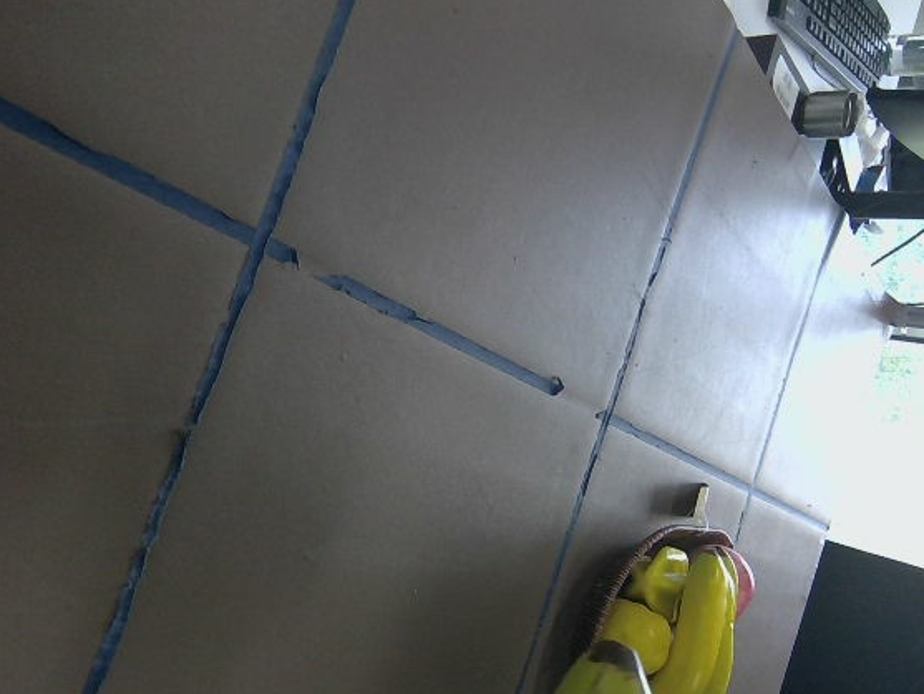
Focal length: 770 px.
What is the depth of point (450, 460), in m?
0.555
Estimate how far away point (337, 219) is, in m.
0.443
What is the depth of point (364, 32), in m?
0.432
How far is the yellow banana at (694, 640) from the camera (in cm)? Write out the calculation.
Actual span ≈ 4.2 cm
Opposite edges: (674, 634), (718, 649)
Apparent span = √((718 − 674)² + (649 − 634)²) = 46 px
Distance = focal length × actual span / apparent span = 770 × 4.2 / 46 = 70.3 cm
